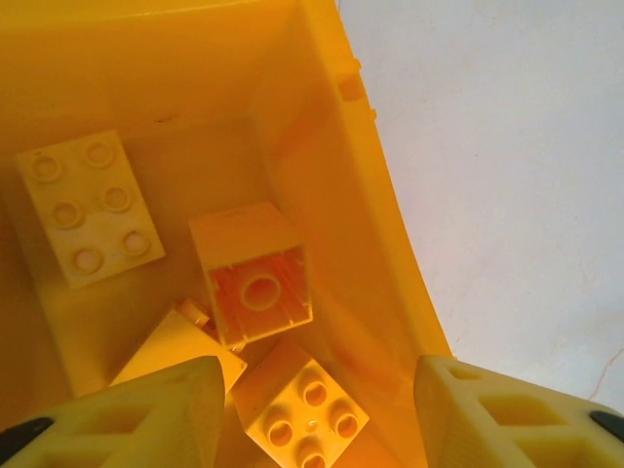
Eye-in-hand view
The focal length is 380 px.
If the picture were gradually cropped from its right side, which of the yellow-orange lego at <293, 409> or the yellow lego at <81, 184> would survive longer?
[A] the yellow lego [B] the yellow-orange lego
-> A
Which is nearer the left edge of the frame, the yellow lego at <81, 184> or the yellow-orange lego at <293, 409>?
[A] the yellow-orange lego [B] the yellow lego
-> B
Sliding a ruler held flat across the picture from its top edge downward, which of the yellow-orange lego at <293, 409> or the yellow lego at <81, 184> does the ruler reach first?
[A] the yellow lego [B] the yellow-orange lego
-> A
